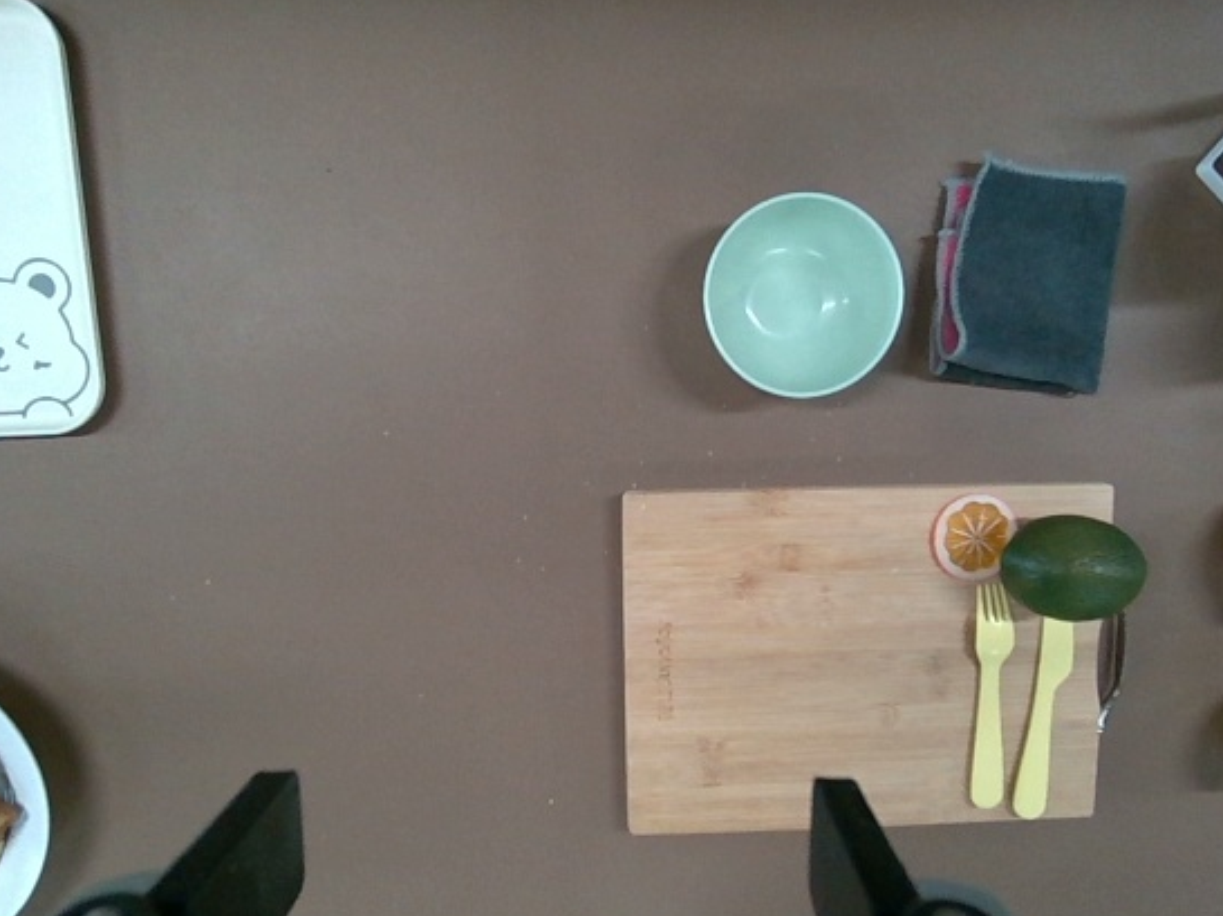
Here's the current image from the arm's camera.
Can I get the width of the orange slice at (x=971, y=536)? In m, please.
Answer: 0.047 m
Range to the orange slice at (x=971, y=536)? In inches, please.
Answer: The orange slice at (x=971, y=536) sits about 22.4 in away.
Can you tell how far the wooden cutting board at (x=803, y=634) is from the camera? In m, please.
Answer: 0.580 m.
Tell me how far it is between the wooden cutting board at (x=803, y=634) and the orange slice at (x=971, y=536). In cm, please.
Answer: Around 12.8 cm.
